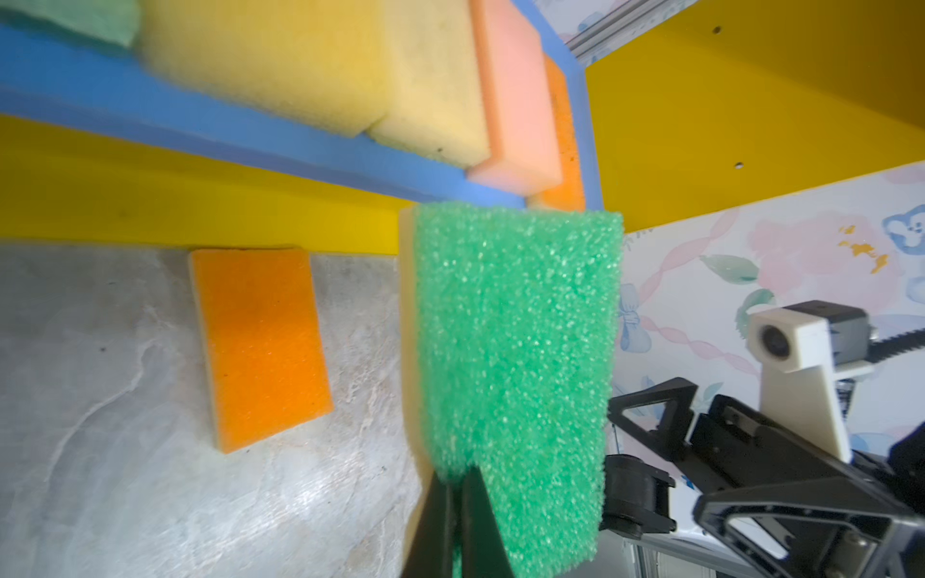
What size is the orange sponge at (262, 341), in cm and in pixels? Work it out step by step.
True span ~ 11.5 cm
Endpoints: (249, 249), (276, 433)
Span in the image = sqrt((276 - 249)**2 + (433 - 249)**2) = 186 px
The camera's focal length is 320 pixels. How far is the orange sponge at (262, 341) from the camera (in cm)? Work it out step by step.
Depth = focal length * true span / span in the image = 320 * 11.5 / 186 = 19.8 cm
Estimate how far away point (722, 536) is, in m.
0.172
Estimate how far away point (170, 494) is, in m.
0.184
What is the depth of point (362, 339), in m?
0.289
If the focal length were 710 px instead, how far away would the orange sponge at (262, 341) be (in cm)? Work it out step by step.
Depth = focal length * true span / span in the image = 710 * 11.5 / 186 = 43.9 cm
